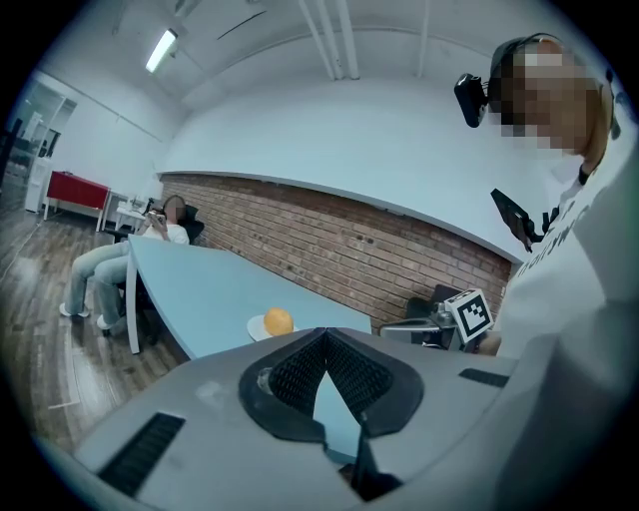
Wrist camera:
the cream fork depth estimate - not in this picture
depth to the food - 357 millimetres
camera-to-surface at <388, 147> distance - 827 millimetres
